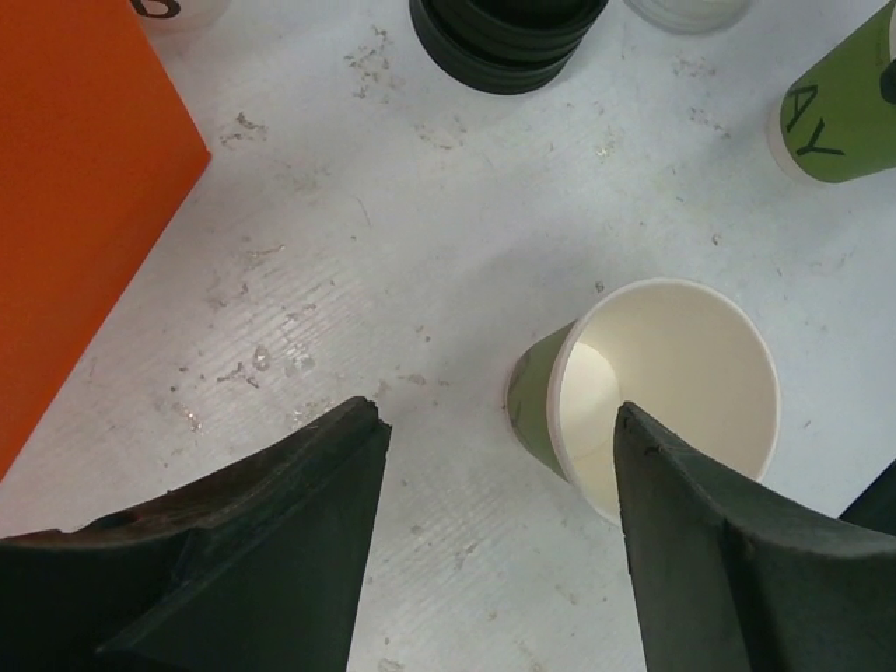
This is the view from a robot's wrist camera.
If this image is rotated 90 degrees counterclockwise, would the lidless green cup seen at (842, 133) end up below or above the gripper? above
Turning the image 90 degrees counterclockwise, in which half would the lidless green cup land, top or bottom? top
